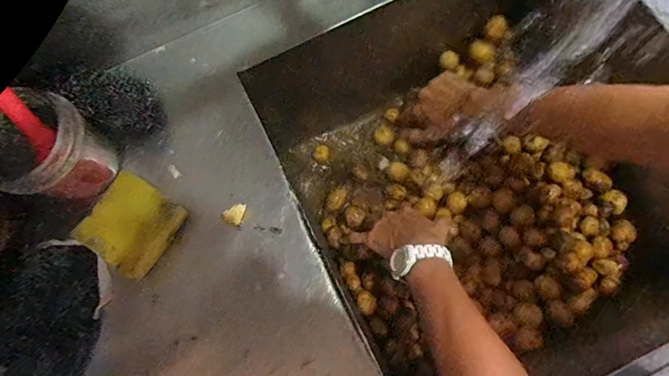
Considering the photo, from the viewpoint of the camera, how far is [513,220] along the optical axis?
0.51 meters

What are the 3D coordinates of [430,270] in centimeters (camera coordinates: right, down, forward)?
(9.0, 7.8, 37.8)

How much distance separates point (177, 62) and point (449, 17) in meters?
0.36

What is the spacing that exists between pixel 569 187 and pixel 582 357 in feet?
0.66

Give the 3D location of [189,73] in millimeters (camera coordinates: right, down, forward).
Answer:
(-149, -119, 415)

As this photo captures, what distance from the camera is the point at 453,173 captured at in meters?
0.56

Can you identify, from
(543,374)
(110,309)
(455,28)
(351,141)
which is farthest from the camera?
(351,141)

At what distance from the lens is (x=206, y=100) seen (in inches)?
16.73

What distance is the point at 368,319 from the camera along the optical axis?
1.587 feet

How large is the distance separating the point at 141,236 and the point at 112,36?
0.18 m

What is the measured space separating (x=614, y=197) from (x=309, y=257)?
1.331ft

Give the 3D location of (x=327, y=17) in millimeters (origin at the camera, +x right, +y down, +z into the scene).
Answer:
(-7, -175, 413)

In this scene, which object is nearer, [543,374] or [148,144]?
[148,144]

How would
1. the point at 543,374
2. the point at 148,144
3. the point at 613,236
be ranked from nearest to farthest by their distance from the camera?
1. the point at 148,144
2. the point at 543,374
3. the point at 613,236

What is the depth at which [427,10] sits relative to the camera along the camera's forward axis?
552 mm

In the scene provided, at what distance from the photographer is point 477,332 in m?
0.32

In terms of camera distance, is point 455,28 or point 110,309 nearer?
point 110,309

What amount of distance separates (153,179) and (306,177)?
0.868 feet

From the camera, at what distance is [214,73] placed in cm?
40.3

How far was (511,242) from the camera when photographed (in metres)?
0.51

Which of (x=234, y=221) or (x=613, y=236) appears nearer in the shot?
(x=234, y=221)

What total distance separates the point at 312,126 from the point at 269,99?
77 millimetres

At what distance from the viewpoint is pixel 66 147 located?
30.0 centimetres
